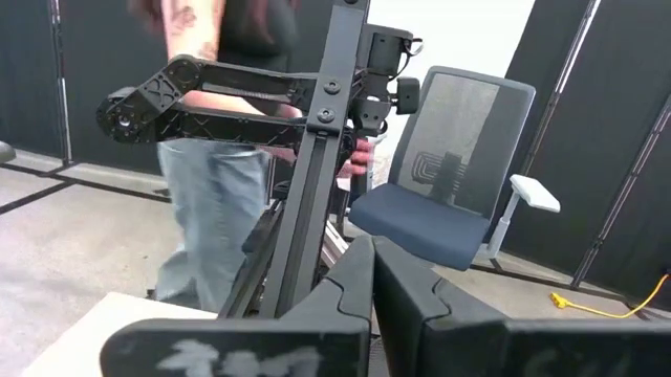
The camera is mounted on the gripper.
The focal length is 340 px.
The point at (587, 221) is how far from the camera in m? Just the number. 2.07
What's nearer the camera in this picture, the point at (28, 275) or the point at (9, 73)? point at (28, 275)
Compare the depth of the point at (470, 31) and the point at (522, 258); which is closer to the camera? point at (470, 31)
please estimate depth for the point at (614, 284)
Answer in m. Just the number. 2.13
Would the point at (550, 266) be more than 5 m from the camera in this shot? No.
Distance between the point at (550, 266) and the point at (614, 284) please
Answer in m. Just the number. 0.37
